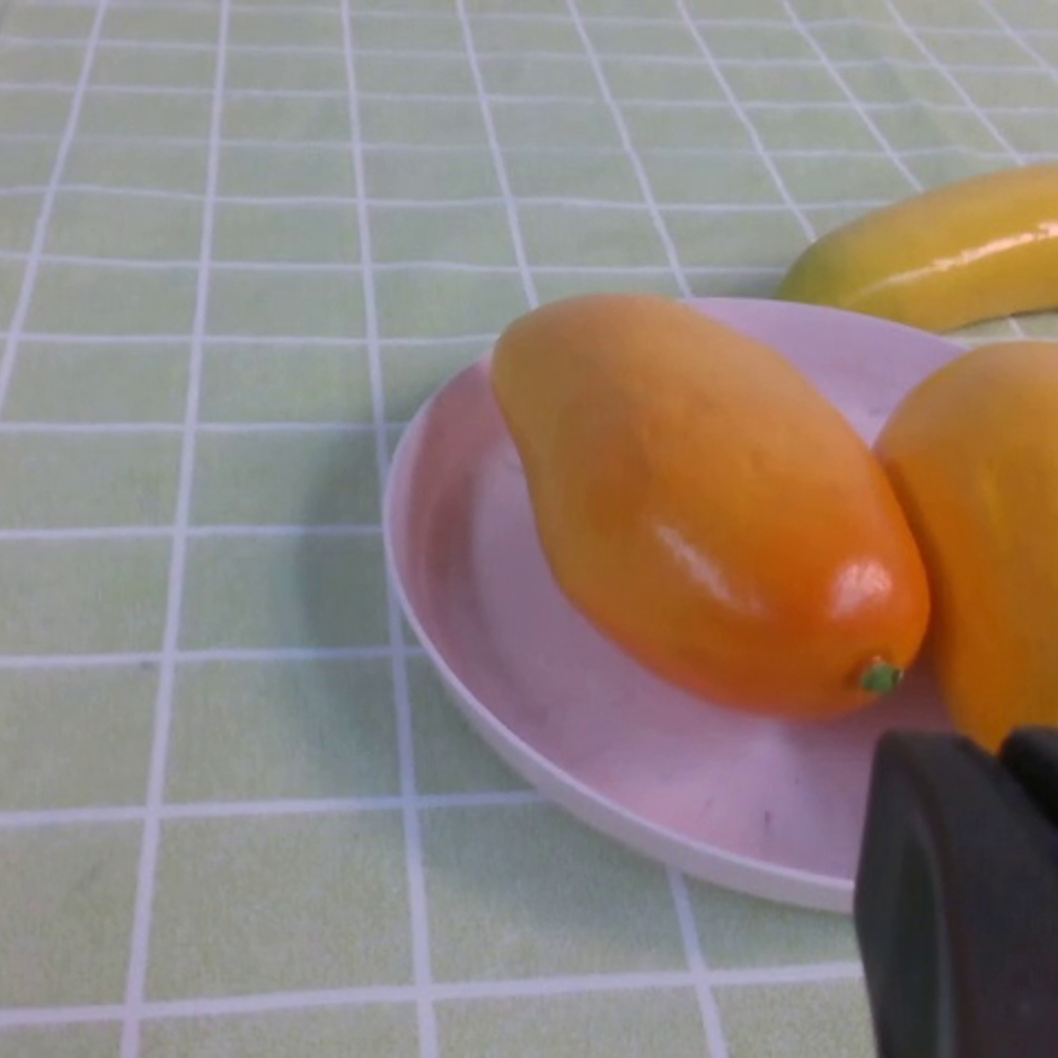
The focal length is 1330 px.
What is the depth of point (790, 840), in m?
0.257
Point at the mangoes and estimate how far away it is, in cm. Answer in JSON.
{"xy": [702, 519], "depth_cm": 23.9}
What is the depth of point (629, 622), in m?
0.247
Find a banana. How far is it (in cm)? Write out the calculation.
Pixel: (1010, 232)
Edges: (978, 177), (986, 320)
Apparent span = √((986 - 978)² + (320 - 177)²) = 143 px
Actual span ≈ 4.4 cm
Distance = focal length × actual span / apparent span = 1330 × 4.4 / 143 = 40.9 cm
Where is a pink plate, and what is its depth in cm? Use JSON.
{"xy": [503, 640], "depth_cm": 29.1}
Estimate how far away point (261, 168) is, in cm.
45.0
